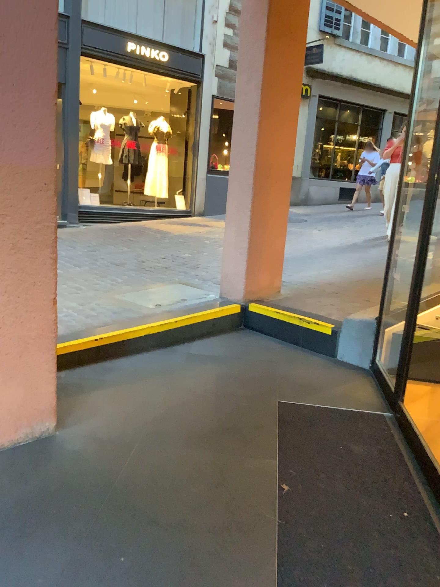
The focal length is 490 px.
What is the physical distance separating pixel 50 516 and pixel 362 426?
1473 millimetres

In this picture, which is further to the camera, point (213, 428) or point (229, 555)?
point (213, 428)

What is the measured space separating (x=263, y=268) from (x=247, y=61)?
5.13 ft

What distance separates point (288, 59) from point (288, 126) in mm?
479

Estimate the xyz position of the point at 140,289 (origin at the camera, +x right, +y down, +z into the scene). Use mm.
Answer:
(-688, 16, 4258)

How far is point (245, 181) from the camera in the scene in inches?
151

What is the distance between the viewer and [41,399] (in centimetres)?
205

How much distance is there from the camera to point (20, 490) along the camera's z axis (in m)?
1.73

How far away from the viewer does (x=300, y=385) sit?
2848mm

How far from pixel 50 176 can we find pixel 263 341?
214cm

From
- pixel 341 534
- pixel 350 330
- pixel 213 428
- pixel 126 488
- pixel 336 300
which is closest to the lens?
pixel 341 534

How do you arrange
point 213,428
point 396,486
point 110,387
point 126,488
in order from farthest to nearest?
1. point 110,387
2. point 213,428
3. point 396,486
4. point 126,488

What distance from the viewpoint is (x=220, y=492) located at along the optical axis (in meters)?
1.80

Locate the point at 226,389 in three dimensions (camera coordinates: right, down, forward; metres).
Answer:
(0.04, 0.57, 2.72)

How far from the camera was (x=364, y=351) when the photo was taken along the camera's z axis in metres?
3.19

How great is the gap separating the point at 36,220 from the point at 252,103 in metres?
2.29

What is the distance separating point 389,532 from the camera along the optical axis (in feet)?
5.43

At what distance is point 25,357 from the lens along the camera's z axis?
1965mm

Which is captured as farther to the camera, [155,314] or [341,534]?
[155,314]

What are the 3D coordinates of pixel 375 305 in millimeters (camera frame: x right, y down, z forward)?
(1212, 138, 3795)

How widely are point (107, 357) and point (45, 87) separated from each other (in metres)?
1.69

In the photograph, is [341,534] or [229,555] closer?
[229,555]

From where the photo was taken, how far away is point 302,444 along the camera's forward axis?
86.1 inches
